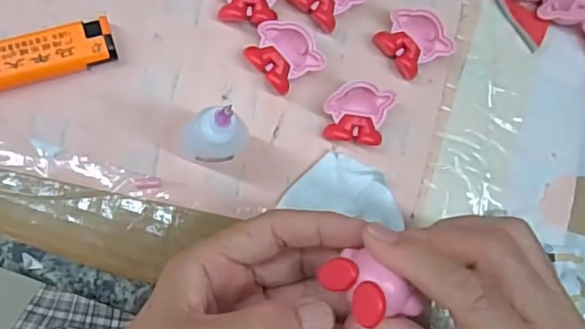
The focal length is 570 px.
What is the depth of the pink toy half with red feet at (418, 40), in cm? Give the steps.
Endpoints: (384, 56), (439, 19)
True size: about 3.7 cm
Apparent size = sqrt((439 - 384)^2 + (56 - 19)^2) = 66 px
Depth = focal length * true size / apparent size = 570 * 3.7 / 66 = 32.0 cm
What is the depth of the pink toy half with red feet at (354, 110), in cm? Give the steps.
Endpoints: (324, 105), (393, 104)
True size: about 3.7 cm
Apparent size = sqrt((393 - 324)^2 + (105 - 104)^2) = 69 px
Depth = focal length * true size / apparent size = 570 * 3.7 / 69 = 30.6 cm
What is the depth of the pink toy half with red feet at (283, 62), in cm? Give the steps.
Endpoints: (261, 23), (307, 73)
True size: about 3.7 cm
Apparent size = sqrt((307 - 261)^2 + (73 - 23)^2) = 68 px
Depth = focal length * true size / apparent size = 570 * 3.7 / 68 = 31.0 cm
